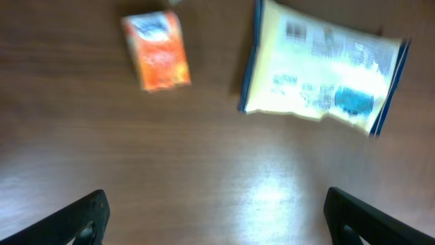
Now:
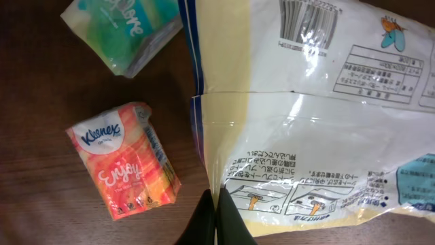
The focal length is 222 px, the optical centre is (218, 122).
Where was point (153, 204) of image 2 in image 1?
[177, 81]
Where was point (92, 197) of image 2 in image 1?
[120, 82]
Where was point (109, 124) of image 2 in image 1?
[158, 21]
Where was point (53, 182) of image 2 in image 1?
[90, 66]
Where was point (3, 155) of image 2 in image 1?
[51, 37]
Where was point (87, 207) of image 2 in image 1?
[114, 90]
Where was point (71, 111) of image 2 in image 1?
[116, 15]
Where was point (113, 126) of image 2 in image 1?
[162, 24]
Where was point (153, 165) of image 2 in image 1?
[182, 54]
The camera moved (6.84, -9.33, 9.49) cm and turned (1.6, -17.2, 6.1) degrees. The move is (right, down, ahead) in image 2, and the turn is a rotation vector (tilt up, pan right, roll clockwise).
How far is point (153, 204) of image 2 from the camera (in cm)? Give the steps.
Match in image 1: (177, 81)
Lens distortion: small
Without the rotation = (177, 81) rotated by (-1.6, 17.2, -6.1) degrees = (240, 89)
Parallax in y = 89 - 204 = -115 px
Pixels from centre = 89 - 122 = -33 px
Depth = (focal length * move down - pixels from centre * move ahead) / parallax = (222 * (-9.33) - (-33) * 9.49) / (-115) = (-2071.26 - (-313.17)) / (-115) = -1758.09 / (-115) = 15.3 cm
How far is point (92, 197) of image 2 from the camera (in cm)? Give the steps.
Match in image 1: (120, 82)
Lens distortion: small
Without the rotation = (120, 82) rotated by (-1.6, 17.2, -6.1) degrees = (189, 98)
Parallax in y = 98 - 197 = -99 px
Pixels from centre = 98 - 122 = -24 px
Depth = (focal length * move down - pixels from centre * move ahead) / parallax = (222 * (-9.33) - (-24) * 9.49) / (-99) = (-2071.26 - (-227.76)) / (-99) = -1843.5 / (-99) = 18.6 cm
